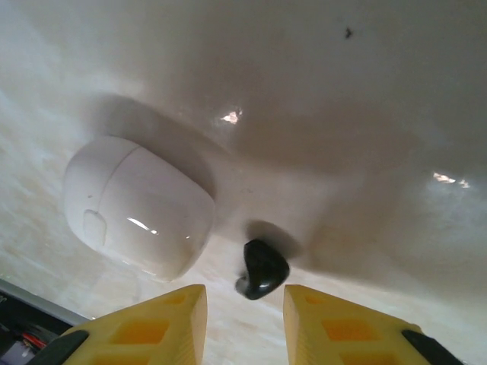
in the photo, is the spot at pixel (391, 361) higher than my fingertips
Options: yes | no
no
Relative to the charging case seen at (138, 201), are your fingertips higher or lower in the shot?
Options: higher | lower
lower
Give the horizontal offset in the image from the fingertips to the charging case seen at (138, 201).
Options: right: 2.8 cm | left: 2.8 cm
left: 2.8 cm
